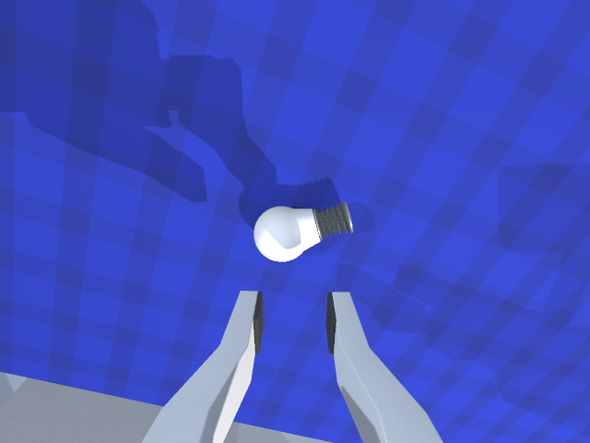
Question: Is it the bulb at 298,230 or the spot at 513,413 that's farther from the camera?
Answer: The farther one is the spot at 513,413.

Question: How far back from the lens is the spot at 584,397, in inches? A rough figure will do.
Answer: It's roughly 10 inches from the lens.

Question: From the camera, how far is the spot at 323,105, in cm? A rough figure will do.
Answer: The depth is 15 centimeters.

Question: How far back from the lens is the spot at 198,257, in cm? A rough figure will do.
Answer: I'd say 18 centimeters.

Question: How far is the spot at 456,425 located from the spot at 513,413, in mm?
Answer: The distance is about 46 millimeters.

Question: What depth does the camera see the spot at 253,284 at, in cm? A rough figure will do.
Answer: About 19 centimeters.

